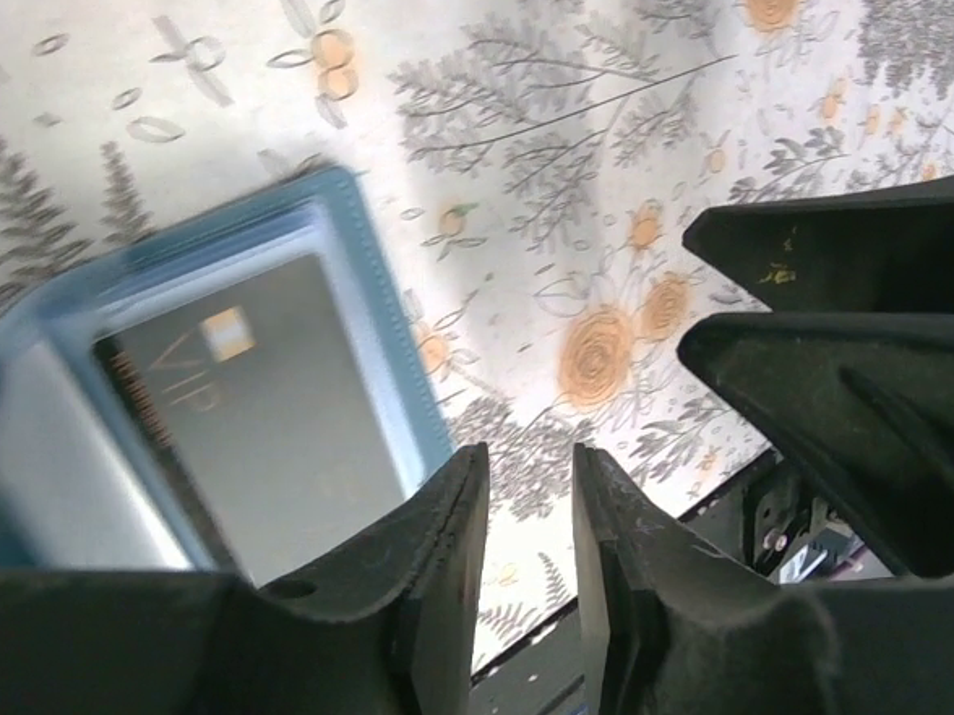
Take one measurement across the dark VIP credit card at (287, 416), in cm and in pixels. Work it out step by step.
Real size ≈ 5.3 cm
Endpoints: (164, 468), (363, 385)
Size in pixels = √((363 - 164)² + (468 - 385)²) = 216 px
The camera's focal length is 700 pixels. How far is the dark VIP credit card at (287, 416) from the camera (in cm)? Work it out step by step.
Depth = focal length × real size / size in pixels = 700 × 5.3 / 216 = 17.2 cm
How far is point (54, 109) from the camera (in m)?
0.144
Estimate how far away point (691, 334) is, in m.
0.154
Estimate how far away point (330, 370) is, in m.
0.185
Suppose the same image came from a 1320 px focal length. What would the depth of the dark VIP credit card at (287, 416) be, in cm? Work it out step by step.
Depth = focal length × real size / size in pixels = 1320 × 5.3 / 216 = 32.4 cm
